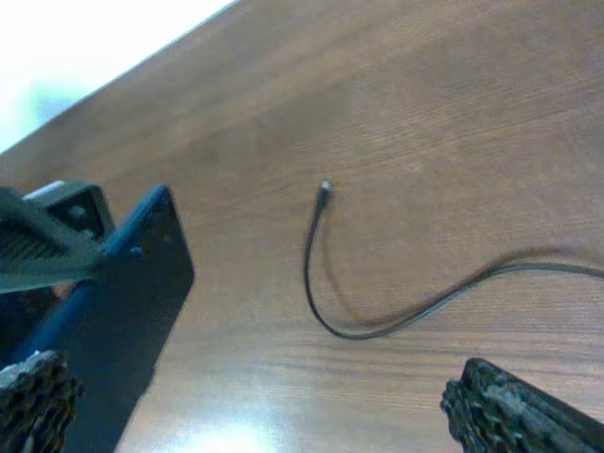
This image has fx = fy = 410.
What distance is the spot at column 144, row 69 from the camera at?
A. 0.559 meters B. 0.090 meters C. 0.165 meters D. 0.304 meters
A.
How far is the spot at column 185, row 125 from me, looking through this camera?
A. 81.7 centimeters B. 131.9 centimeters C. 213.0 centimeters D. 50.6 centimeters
D.
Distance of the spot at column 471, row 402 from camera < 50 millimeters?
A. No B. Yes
A.
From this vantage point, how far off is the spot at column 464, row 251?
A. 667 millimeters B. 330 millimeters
B.
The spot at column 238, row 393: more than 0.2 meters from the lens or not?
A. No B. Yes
B.
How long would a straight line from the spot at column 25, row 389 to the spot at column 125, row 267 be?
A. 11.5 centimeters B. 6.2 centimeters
A.
